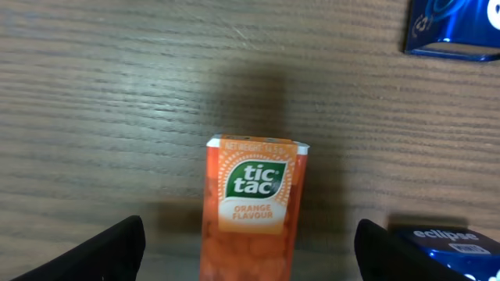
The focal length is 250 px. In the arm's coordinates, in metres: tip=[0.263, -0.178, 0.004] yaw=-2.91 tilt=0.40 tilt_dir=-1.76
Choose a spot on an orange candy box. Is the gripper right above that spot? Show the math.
Orange candy box: pixel (254, 211)
Going straight down, the gripper lands at: (245, 234)
Gap right in the image ≈ 0.002 m
Gap up in the image ≈ 0.013 m
Image right, in the arm's axes = (cos(yaw), sin(yaw)) = (cos(-2.91), sin(-2.91)) = (-0.973, -0.230)
Image up, in the arm's axes = (-sin(yaw), cos(yaw)) = (0.230, -0.973)
Move = gap right × image right + gap up × image up = 0.002 × (-0.973, -0.230) + 0.013 × (0.230, -0.973) = (0.001, -0.013) m
Goal = tip + move = (0.263, -0.178) + (0.001, -0.013) = (0.264, -0.191) m
Length of the move = √(0.001² + (-0.013)²) = 0.013 m
Lined up (within 0.02 m)? 0.013 < 0.02, so yes
